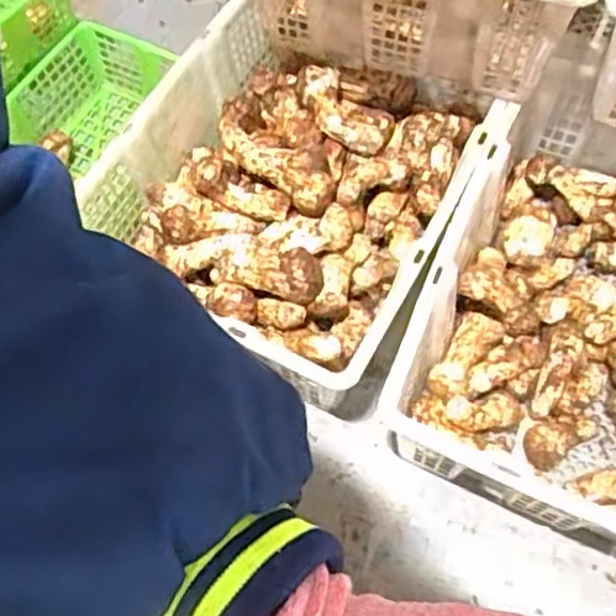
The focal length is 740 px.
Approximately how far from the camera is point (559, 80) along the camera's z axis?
0.842 metres

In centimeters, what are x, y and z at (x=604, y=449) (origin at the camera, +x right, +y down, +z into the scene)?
(30.6, 14.5, 79.0)

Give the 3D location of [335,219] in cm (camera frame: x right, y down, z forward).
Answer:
(2.7, -9.5, 77.6)

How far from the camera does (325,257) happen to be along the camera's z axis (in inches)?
31.05

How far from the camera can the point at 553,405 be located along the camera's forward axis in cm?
77.1

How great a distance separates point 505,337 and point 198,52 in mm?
474

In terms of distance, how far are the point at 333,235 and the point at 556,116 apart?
32.4cm

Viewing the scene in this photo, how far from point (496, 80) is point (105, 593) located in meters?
0.703

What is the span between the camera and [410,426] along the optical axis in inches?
25.45

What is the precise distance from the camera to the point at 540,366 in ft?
2.528

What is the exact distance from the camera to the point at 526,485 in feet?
2.028

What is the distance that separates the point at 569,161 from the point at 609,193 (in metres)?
0.061

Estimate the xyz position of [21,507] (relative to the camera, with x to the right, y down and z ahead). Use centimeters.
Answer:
(-8.3, 5.7, 21.2)

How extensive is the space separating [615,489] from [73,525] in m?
0.653

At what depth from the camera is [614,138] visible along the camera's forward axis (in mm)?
867

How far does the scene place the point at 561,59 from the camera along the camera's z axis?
0.826 meters

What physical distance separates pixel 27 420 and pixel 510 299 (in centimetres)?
64.1

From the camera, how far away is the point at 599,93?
0.747 m
